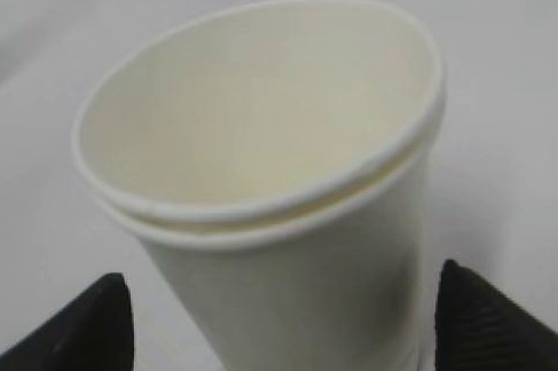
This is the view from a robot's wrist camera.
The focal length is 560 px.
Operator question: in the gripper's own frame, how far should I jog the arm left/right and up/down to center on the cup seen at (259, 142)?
left 5 millimetres, then up 23 millimetres
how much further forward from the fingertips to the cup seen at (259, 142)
38 millimetres
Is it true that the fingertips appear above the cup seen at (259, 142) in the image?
no
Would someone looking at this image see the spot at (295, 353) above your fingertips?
no
